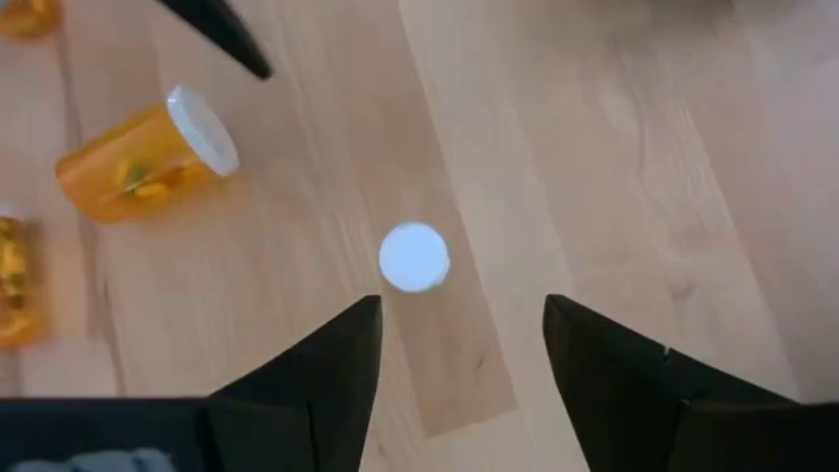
Explaining to a person looking back at the camera: is the small pill bottle at (21, 316) on their left or right relative to the round white cap at (414, 262)? -> right
Viewing this image upside down (turned, not mirrored), which side of the small pill bottle at (21, 316) is the round white cap at (414, 262) on, left or right? -> left
